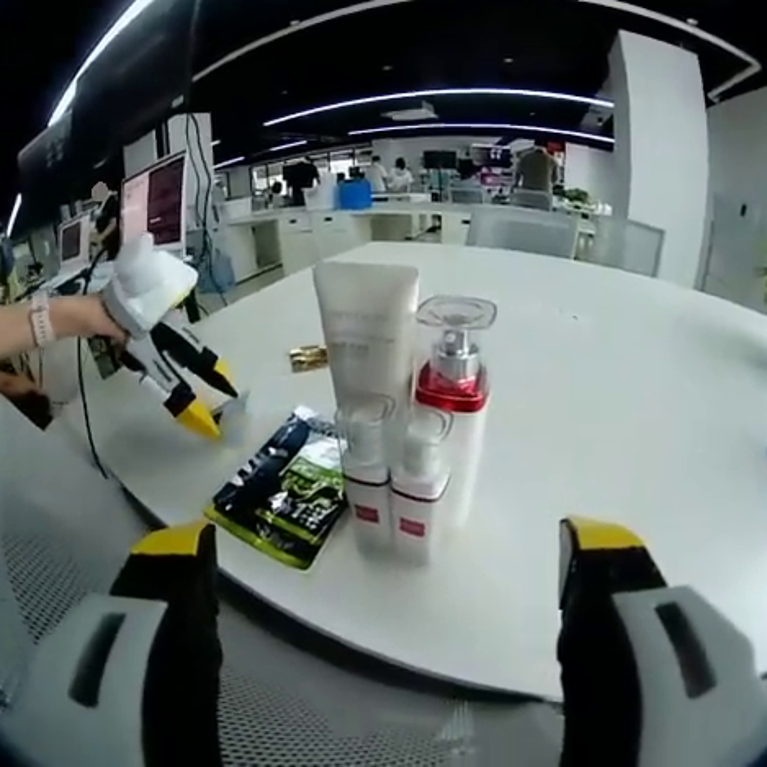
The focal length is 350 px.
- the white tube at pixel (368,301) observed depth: 16.7 centimetres
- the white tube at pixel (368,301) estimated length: 7.0 centimetres
